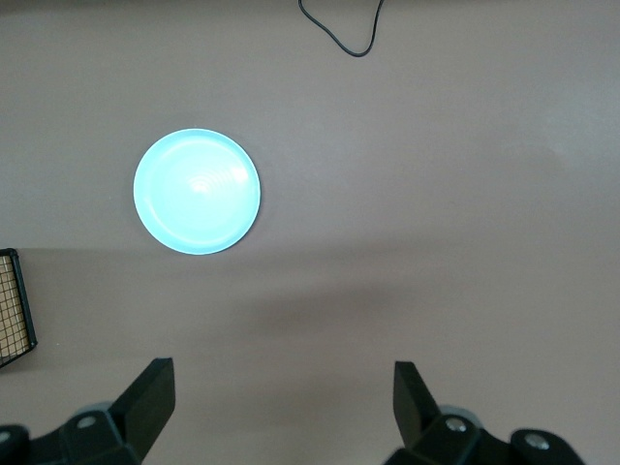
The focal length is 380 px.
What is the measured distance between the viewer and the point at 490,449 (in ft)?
0.331

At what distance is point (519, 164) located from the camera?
595mm

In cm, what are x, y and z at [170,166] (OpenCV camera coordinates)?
(-21.2, -10.1, 55.7)

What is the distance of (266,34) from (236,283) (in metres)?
0.379

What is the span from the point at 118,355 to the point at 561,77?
825 millimetres

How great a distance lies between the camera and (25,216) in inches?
22.00

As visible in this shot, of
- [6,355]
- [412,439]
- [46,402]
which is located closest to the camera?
[412,439]

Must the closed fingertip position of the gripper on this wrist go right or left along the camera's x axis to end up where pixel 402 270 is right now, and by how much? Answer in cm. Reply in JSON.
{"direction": "right", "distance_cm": 15.5}

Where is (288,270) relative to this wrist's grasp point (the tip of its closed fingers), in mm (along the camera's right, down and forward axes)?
(-27, -2, 427)

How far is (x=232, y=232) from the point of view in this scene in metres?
0.569

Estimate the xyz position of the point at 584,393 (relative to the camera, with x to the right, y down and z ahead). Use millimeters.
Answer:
(470, 276, 641)

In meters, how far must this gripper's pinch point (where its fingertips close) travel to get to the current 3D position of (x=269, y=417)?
0.512

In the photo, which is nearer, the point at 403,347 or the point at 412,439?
the point at 412,439

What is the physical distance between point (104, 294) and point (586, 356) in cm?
80.2

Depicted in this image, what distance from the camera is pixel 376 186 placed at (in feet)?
1.920

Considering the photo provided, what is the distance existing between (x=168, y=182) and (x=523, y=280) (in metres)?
0.588

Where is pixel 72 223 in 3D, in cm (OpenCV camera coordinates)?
(-36.5, -1.6, 56.4)

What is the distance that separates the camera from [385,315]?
60.6cm

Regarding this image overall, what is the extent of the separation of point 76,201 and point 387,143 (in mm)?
483

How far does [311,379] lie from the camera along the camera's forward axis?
2.000ft

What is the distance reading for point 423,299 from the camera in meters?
0.607

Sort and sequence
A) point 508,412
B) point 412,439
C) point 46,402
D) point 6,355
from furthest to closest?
point 508,412
point 46,402
point 6,355
point 412,439

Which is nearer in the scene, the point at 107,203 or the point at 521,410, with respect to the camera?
the point at 107,203

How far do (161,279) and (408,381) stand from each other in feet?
1.725

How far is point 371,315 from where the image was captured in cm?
60.5

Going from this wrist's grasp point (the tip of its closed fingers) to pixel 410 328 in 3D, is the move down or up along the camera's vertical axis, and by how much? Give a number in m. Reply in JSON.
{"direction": "down", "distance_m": 0.095}

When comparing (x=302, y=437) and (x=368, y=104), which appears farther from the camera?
(x=302, y=437)
